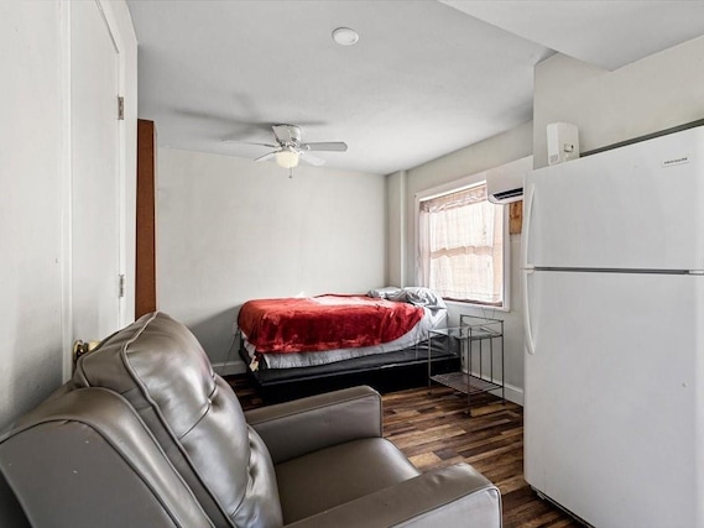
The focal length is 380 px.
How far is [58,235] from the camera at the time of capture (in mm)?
944

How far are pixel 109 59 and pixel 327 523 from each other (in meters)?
1.76

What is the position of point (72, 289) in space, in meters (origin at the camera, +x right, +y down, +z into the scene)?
(-0.75, 0.07, 1.05)

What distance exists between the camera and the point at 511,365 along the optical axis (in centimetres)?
332

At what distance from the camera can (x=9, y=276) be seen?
0.71 metres

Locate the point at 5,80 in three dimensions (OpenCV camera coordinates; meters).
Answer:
(-0.61, -0.33, 0.70)

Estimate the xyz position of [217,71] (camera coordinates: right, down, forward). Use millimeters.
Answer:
(-845, -1216, 2436)

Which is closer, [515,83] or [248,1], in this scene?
[248,1]

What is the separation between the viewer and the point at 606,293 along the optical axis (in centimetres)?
155

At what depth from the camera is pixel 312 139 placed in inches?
147

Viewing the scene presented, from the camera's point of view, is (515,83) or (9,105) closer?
(9,105)

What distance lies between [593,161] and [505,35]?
0.91 m

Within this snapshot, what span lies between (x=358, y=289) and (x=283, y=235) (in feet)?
3.99

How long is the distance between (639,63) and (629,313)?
1237mm

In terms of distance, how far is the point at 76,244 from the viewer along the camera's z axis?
1092 mm

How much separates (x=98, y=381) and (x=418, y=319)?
325cm

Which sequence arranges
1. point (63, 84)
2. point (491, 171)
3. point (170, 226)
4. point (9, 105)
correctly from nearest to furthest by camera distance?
point (9, 105), point (63, 84), point (491, 171), point (170, 226)

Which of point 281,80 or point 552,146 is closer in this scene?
point 552,146

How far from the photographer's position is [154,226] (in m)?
2.13

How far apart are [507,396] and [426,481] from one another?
2.72m

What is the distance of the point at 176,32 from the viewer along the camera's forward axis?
2.04 m

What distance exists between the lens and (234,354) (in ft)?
14.3

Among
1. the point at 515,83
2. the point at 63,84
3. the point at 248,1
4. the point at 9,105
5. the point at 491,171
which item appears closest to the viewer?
the point at 9,105
